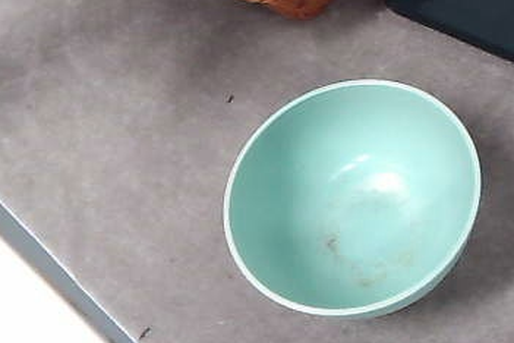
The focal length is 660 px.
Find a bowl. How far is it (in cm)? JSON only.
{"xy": [350, 205], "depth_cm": 36.2}
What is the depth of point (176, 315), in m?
0.380
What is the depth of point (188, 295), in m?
0.382
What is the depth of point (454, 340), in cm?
31.5
